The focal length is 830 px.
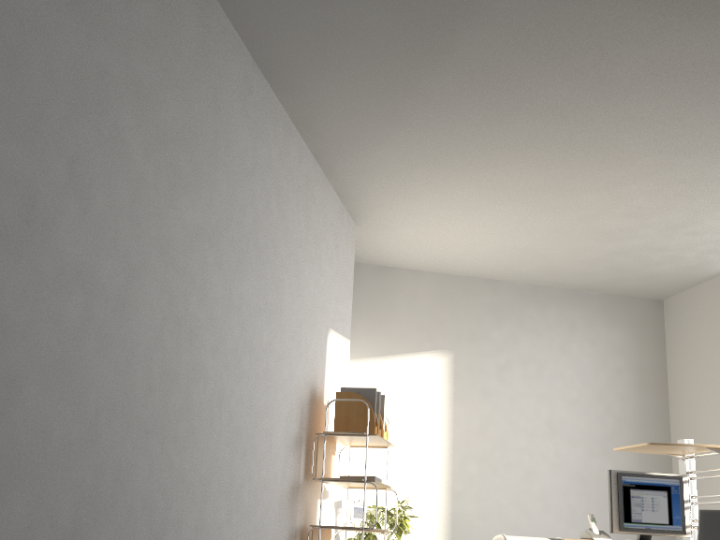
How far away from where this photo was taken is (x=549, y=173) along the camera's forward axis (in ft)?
16.5

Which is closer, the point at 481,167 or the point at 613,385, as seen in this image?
the point at 481,167

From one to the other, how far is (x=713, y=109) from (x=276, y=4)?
2.26 m

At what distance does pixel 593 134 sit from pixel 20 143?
321 cm

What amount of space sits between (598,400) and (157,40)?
5.16m

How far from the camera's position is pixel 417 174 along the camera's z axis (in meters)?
5.13

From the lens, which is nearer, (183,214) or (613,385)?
(183,214)

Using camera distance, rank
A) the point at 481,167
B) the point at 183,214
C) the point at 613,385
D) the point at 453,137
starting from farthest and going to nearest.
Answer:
the point at 613,385
the point at 481,167
the point at 453,137
the point at 183,214

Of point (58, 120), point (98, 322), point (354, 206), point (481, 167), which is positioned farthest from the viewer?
point (354, 206)

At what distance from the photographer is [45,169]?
230 centimetres

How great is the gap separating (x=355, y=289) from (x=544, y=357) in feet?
5.56

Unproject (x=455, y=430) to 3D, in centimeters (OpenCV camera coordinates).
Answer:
(76, 127, 656)

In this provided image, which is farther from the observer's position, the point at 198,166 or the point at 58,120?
the point at 198,166

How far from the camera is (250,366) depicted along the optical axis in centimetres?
382

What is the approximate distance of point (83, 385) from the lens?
2450 mm

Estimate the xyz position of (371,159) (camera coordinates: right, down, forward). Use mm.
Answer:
(66, -654, 4961)

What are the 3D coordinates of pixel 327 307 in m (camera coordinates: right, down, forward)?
(-0.20, 0.23, 5.16)

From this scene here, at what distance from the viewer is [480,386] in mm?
6727

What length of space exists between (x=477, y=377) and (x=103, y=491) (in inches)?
179

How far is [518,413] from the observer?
6.74 meters

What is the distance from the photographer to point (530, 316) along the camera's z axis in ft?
23.0

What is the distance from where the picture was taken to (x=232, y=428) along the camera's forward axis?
141 inches

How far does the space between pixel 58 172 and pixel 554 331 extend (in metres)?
5.36
